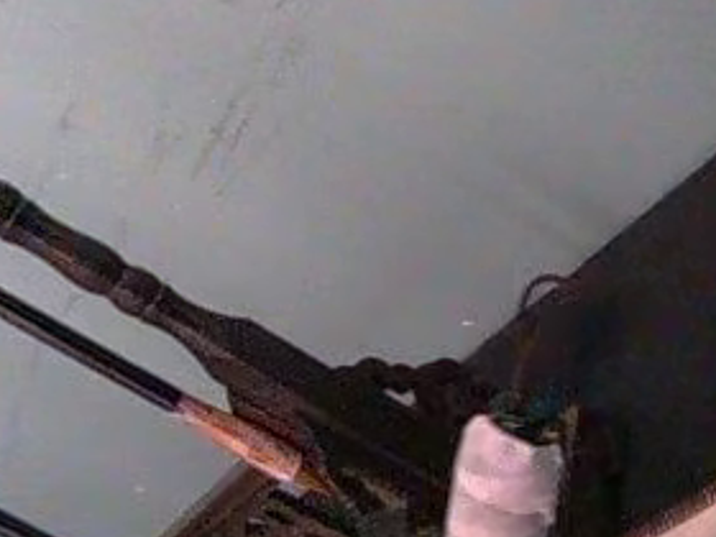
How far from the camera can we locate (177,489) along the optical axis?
0.67 metres

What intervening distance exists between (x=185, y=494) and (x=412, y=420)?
0.41 m

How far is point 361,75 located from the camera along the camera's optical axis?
1.326ft

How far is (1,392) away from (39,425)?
0.03 m

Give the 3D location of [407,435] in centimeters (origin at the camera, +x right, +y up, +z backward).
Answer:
(1.4, -4.7, -28.7)

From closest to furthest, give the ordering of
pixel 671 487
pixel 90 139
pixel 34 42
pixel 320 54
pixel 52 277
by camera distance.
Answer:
1. pixel 671 487
2. pixel 320 54
3. pixel 34 42
4. pixel 90 139
5. pixel 52 277

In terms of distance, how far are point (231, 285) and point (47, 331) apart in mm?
244

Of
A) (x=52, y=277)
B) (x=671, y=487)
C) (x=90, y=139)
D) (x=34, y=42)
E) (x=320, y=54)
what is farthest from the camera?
(x=52, y=277)

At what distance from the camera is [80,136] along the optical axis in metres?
0.46

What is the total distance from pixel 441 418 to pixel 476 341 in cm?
20.6

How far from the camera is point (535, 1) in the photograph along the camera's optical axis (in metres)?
0.36

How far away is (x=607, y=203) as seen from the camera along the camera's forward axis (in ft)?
1.38

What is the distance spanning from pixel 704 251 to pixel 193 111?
0.727ft

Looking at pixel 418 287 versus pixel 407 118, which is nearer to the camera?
pixel 407 118

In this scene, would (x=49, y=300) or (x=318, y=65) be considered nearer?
(x=318, y=65)

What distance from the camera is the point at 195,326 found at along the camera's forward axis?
27.0cm

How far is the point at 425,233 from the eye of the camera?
18.04 inches

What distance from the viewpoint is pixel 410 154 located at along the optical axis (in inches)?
16.81

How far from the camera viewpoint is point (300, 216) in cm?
46.8

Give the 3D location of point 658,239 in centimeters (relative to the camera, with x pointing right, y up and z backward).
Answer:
(11.7, 1.2, -38.6)

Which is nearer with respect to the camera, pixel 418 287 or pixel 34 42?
pixel 34 42

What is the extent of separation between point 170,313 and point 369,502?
0.07 metres

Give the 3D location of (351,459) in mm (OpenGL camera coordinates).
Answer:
(-1, -51, -276)
